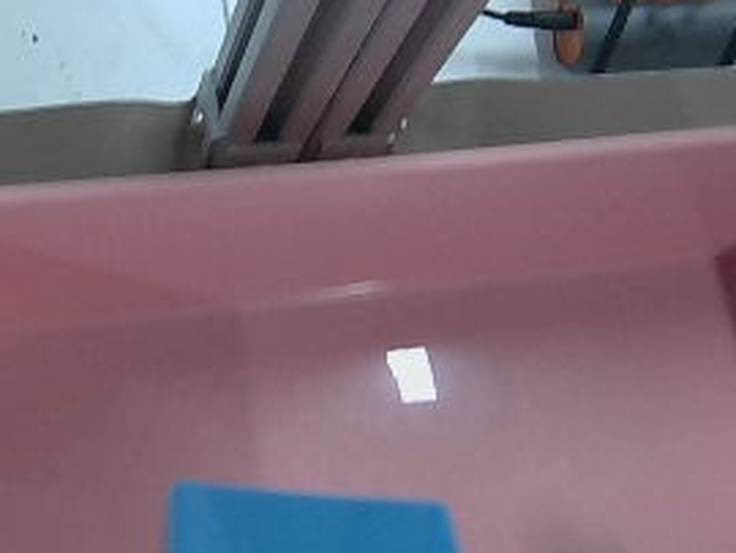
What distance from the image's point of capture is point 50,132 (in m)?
0.41

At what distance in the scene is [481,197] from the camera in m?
0.37

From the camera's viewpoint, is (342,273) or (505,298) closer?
(342,273)

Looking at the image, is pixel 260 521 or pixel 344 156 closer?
pixel 260 521

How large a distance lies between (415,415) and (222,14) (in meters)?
0.25

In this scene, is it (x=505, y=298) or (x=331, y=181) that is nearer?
(x=331, y=181)

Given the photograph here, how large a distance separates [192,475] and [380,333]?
80 millimetres

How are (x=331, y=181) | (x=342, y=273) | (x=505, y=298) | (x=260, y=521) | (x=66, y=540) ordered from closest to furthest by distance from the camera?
(x=260, y=521) < (x=331, y=181) < (x=66, y=540) < (x=342, y=273) < (x=505, y=298)

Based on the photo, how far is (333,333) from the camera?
0.42m

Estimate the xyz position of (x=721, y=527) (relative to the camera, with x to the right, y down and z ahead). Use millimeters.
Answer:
(112, 81, 430)

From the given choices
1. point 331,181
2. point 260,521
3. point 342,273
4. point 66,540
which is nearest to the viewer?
point 260,521

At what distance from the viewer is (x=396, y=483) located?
0.41m

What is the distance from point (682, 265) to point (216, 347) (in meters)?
0.17

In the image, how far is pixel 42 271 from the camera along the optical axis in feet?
1.16

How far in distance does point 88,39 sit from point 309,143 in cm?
22.8

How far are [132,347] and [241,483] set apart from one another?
0.06 meters

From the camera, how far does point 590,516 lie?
0.42m

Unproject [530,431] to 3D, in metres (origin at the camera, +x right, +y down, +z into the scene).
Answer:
(0.052, 0.051, 0.425)

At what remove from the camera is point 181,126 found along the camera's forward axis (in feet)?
1.40

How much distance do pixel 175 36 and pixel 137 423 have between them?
24.0 centimetres

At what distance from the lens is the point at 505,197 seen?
1.225ft

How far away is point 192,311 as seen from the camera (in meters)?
0.41

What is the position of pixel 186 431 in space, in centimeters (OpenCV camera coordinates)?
(-5.7, 4.9, 39.5)
